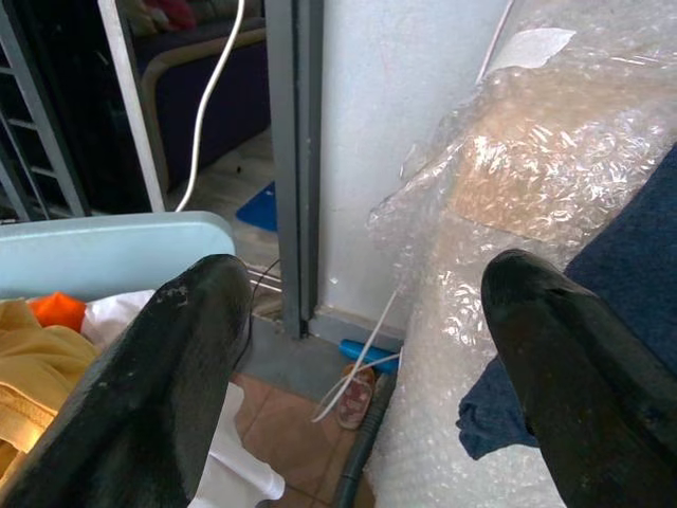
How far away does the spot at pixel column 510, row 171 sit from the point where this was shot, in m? roughly 0.182 meters
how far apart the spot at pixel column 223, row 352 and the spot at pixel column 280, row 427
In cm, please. roughly 88.3 centimeters
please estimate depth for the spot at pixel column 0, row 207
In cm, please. roughly 117.3 centimeters
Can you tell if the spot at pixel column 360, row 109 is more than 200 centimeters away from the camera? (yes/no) no
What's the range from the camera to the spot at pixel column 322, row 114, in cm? roughly 78.4 centimeters
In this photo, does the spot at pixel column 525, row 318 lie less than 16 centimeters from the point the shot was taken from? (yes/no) yes
